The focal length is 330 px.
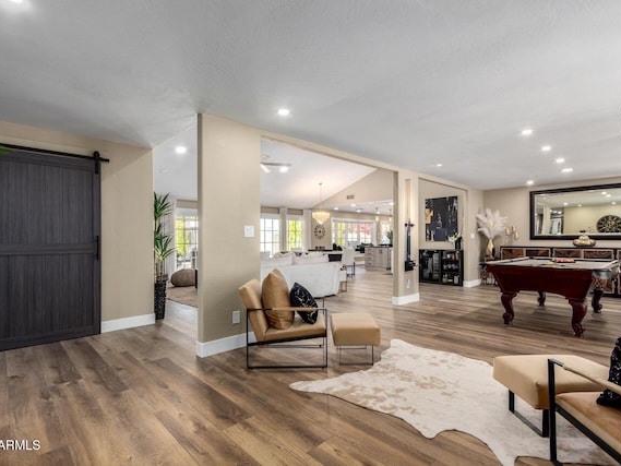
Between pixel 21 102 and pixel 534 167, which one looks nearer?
pixel 21 102

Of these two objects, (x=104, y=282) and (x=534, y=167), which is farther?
(x=534, y=167)

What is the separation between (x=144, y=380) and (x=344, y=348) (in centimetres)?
201

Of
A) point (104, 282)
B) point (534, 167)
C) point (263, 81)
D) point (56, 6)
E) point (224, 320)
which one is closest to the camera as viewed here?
point (56, 6)

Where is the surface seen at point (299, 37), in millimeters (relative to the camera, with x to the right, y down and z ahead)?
(-72, -1289, 2176)

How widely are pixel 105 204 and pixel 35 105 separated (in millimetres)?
1472

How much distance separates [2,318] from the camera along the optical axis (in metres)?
3.67

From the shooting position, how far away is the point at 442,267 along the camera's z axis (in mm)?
8748

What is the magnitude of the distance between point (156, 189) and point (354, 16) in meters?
8.26

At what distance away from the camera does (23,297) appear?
3.81m

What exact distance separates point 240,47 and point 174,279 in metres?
6.99

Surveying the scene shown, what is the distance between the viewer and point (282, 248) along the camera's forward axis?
1225 cm

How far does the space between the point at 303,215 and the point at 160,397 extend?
10.7 metres

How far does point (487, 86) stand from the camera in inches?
114

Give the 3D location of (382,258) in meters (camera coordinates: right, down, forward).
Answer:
(2.79, 0.97, 12.73)

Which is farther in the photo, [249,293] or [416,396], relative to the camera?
[249,293]

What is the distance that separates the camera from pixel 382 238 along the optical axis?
16060 mm

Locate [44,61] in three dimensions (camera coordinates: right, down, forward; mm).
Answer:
(-1979, -1273, 2462)

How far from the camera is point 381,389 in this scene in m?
2.69

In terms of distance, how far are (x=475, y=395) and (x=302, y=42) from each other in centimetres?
290

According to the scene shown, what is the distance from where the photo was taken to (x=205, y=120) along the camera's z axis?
3516 millimetres

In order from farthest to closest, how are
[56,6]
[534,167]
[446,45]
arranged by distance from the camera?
[534,167]
[446,45]
[56,6]

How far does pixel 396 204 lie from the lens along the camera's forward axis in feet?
20.2
